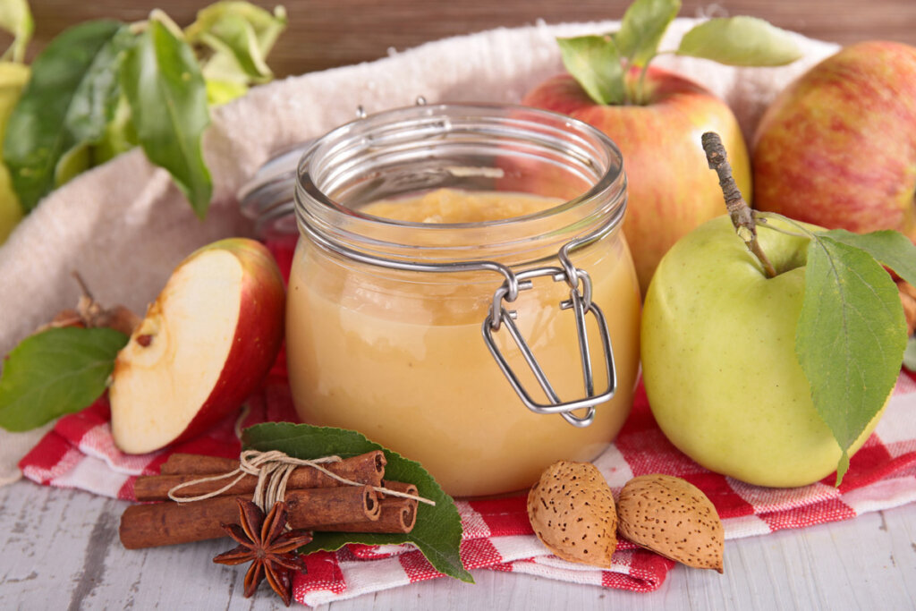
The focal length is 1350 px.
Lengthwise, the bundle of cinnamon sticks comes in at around seven centimetres.
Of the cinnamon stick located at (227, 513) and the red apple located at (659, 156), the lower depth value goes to the cinnamon stick.
